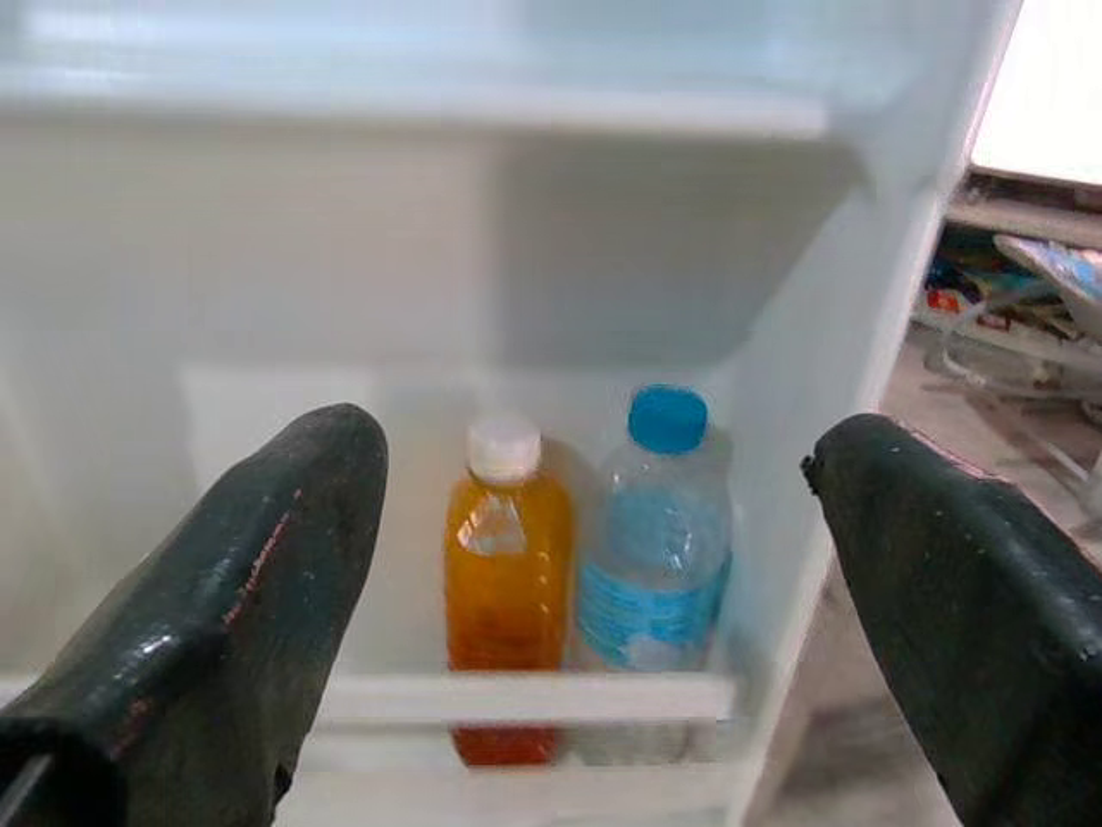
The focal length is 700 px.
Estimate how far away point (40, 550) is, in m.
0.326
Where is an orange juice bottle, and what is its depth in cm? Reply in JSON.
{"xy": [510, 524], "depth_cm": 29.3}
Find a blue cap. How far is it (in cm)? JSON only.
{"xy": [667, 421], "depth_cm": 26.3}
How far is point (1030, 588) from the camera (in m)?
0.061
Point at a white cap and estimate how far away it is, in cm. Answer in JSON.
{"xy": [503, 440], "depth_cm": 28.4}
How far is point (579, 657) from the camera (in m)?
0.313
